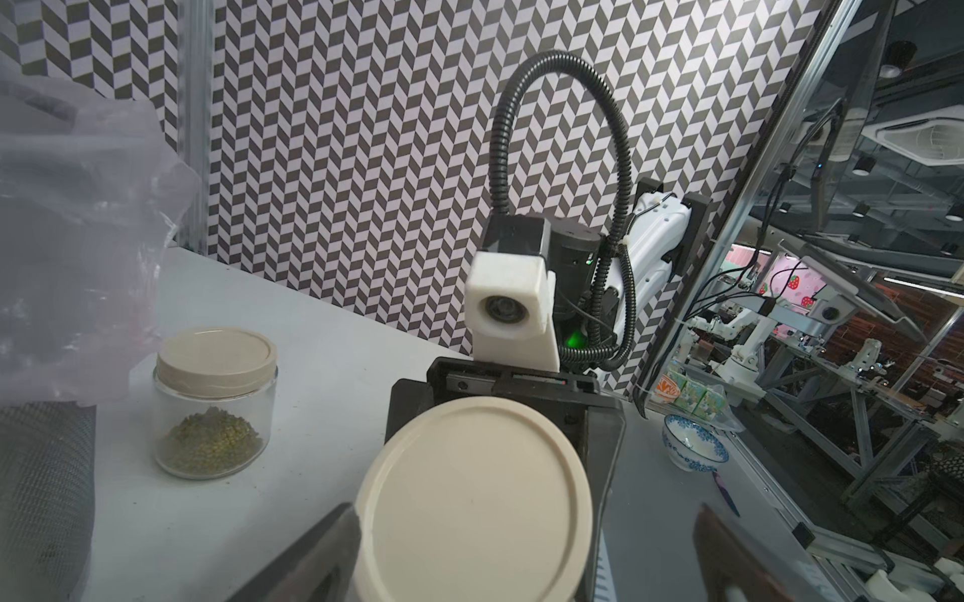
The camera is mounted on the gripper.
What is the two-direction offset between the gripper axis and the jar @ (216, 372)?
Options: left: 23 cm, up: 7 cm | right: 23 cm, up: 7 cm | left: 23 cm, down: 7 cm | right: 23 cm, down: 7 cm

left: 23 cm, down: 7 cm

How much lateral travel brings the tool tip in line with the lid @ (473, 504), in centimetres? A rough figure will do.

Left: 1 cm

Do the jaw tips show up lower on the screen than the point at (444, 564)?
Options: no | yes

no

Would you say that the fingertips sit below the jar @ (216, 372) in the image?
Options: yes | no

yes

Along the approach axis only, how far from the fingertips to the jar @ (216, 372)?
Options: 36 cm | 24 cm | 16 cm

16 cm

